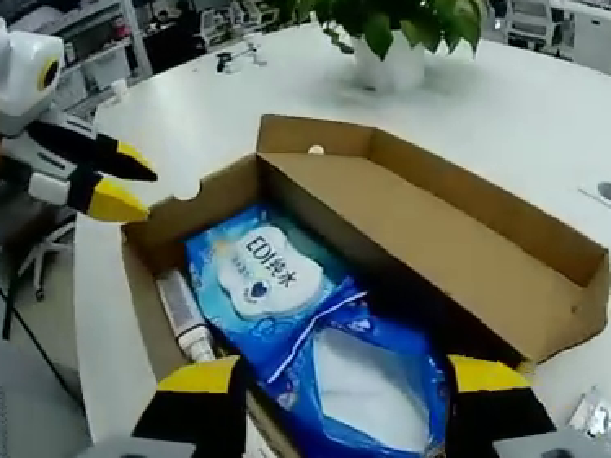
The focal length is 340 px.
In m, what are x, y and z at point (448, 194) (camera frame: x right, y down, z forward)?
(0.143, -0.034, 0.323)

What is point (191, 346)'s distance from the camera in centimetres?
24.7

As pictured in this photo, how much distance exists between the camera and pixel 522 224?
26.0 centimetres

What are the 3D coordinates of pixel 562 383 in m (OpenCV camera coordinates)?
(0.180, 0.116, 0.177)

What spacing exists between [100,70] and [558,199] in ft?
7.811

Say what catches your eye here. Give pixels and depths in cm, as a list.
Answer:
- wipes pack (259, 281): 27.5 cm

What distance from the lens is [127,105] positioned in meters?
1.070

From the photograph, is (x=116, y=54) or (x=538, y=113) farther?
(x=116, y=54)

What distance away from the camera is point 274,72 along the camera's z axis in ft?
2.912

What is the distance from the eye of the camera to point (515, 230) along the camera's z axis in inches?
10.45

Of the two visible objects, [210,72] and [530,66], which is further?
[210,72]

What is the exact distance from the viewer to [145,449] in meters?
0.059

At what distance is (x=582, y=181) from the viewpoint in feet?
1.047

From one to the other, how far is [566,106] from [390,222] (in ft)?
1.687

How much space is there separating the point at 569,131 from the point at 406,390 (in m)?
0.488

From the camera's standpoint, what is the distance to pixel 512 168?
367mm

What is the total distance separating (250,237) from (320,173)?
89 mm

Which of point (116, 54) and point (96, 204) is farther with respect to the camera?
point (116, 54)
